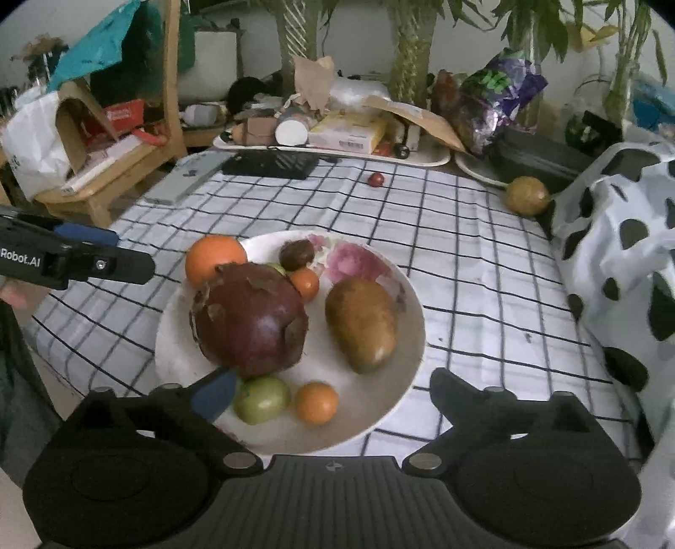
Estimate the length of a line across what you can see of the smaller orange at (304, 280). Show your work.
Real size ≈ 2.7 cm
Edges: (298, 269), (315, 297)
Size in pixels = √((315 - 298)² + (297 - 269)²) = 33 px
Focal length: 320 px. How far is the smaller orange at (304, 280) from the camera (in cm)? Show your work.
Depth = focal length · real size / size in pixels = 320 · 2.7 / 33 = 26.2 cm
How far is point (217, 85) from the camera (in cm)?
84.3
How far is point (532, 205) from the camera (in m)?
0.343
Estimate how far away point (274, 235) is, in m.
0.288
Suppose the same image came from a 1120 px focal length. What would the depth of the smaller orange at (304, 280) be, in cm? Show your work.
Depth = focal length · real size / size in pixels = 1120 · 2.7 / 33 = 91.6 cm
